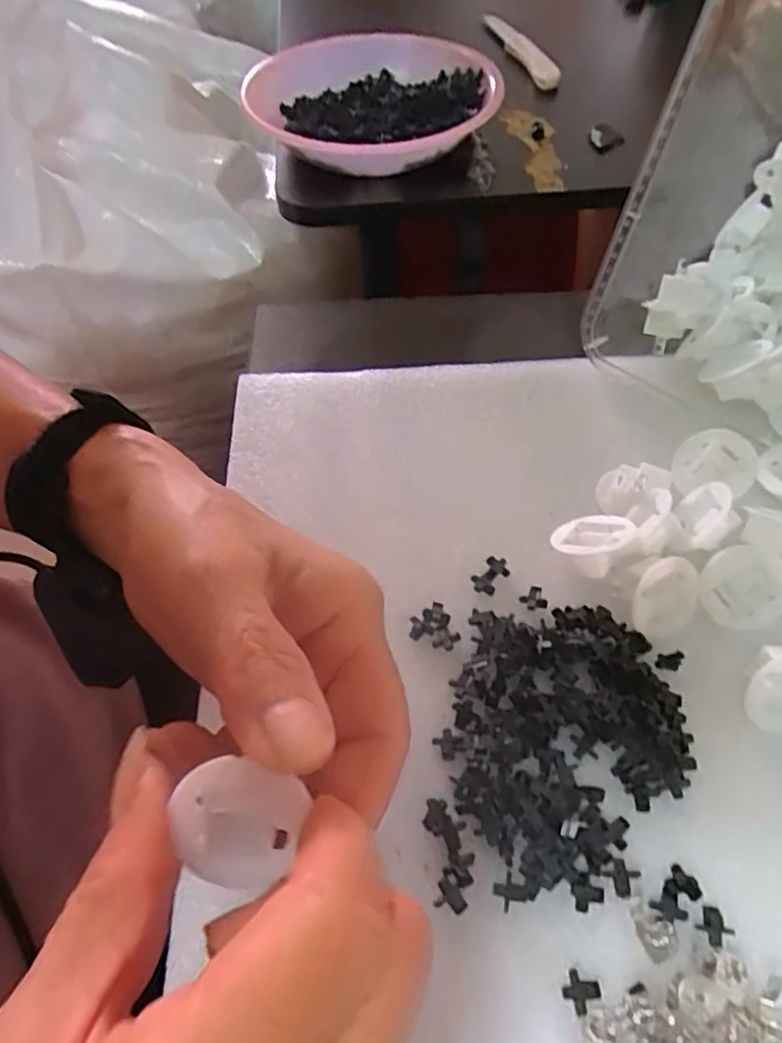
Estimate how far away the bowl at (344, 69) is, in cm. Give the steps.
Edge pixels: (240, 97), (504, 97)
Real size: about 20.2 cm
Apparent size = 504 - 240 = 264 px
Focal length: about 630 px
Depth = focal length * real size / apparent size = 630 * 20.2 / 264 = 48.2 cm
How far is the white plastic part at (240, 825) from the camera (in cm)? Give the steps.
Edge pixels: (169, 799), (297, 845)
Real size: about 3.1 cm
Apparent size = sqrt((297 - 169)^2 + (845 - 799)^2) = 136 px
Depth = focal length * real size / apparent size = 630 * 3.1 / 136 = 14.4 cm
